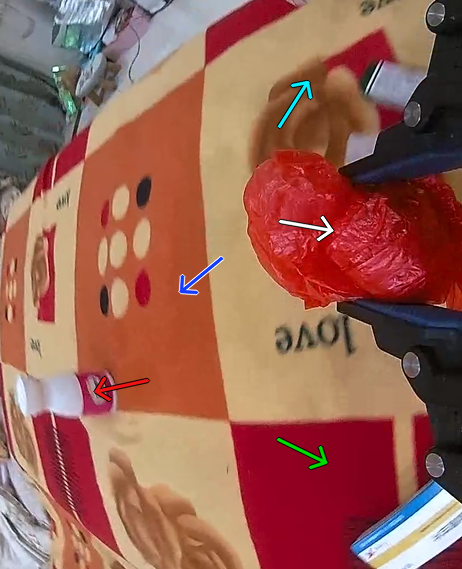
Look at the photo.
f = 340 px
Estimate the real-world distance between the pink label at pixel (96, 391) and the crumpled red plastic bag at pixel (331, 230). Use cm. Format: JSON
{"value_cm": 32}
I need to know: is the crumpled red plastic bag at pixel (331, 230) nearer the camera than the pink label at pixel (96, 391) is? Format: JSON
{"value": true}
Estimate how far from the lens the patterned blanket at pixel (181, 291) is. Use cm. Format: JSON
{"value_cm": 29}
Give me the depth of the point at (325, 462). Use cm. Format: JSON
{"value_cm": 20}
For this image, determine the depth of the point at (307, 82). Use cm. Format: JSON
{"value_cm": 23}
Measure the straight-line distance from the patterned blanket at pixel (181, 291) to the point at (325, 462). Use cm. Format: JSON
{"value_cm": 18}
